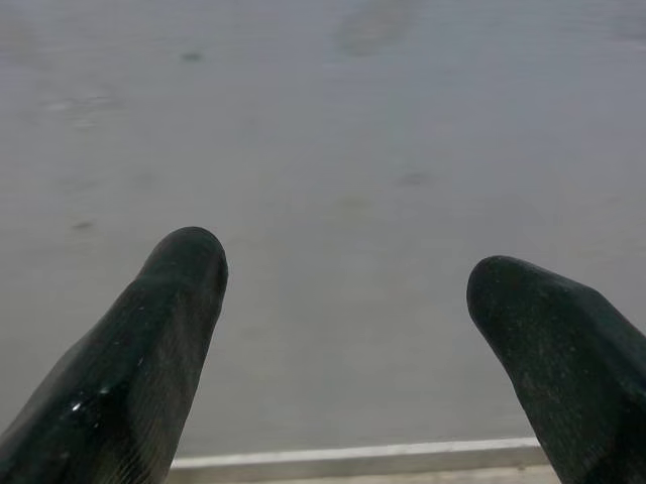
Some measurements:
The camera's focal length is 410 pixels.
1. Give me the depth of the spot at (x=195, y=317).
about 80 mm
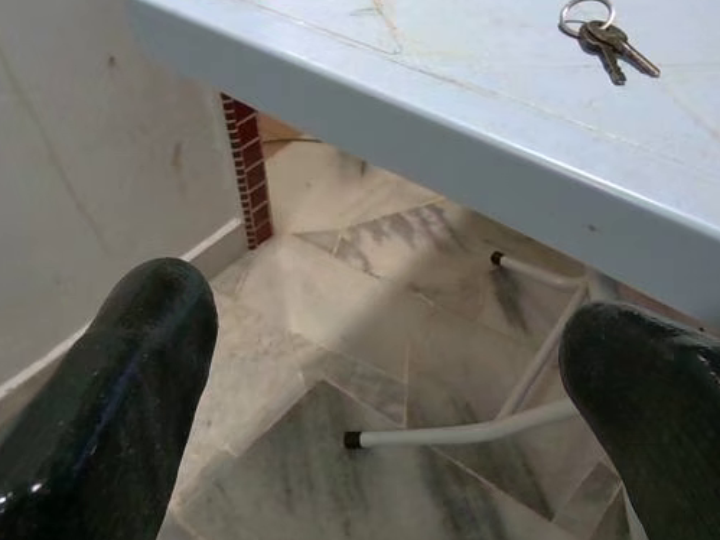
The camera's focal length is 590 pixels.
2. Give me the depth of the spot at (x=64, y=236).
about 884 mm
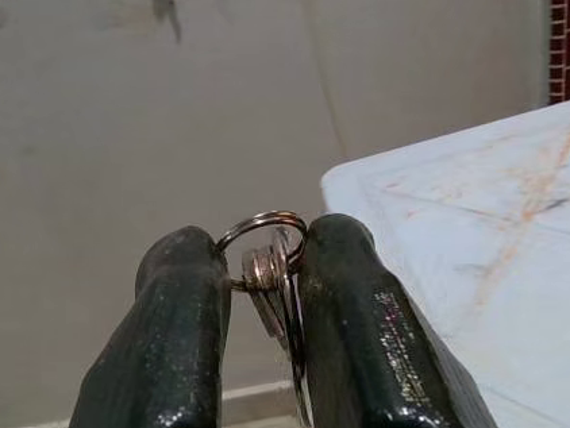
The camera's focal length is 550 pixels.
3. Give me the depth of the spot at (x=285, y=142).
about 876 mm
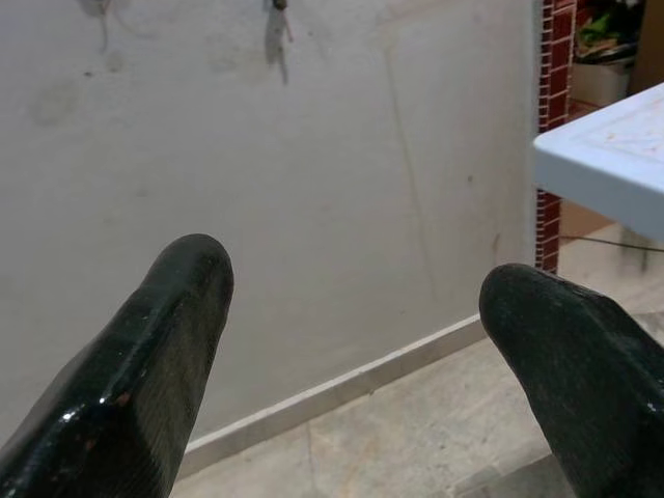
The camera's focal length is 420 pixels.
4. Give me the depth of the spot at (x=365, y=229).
about 887 mm
